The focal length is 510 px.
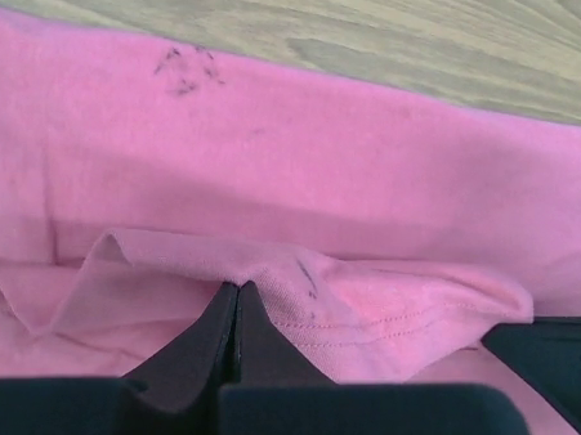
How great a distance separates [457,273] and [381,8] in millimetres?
141

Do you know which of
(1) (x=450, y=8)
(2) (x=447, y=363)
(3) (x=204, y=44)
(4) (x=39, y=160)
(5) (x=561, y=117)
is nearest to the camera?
(4) (x=39, y=160)

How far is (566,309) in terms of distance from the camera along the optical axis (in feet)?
0.997

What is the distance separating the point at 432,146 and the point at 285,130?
81mm

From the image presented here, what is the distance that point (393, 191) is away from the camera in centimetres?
26.2

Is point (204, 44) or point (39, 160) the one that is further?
point (204, 44)

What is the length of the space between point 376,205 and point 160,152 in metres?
0.111

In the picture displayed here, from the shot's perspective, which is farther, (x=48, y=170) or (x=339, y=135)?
(x=339, y=135)

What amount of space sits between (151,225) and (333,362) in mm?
98

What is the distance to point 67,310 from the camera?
0.192m

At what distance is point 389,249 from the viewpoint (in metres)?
0.263

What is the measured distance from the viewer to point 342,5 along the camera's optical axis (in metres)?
0.259

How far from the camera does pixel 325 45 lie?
0.255m

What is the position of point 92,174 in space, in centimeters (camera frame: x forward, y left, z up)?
(20.6, 8.3, 1.8)

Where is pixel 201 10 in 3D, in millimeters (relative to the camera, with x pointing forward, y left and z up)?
(233, 41, 96)

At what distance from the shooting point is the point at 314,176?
0.811 ft

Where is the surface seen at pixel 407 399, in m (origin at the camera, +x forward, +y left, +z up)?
(0.034, -0.008, -0.012)

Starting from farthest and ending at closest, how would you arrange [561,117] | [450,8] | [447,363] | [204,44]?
[561,117], [450,8], [447,363], [204,44]

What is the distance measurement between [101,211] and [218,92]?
0.245 feet

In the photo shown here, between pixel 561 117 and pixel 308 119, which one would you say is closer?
pixel 308 119

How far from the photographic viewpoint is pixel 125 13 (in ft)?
0.723

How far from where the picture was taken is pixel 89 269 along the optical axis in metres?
0.193

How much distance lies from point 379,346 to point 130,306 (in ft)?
0.328
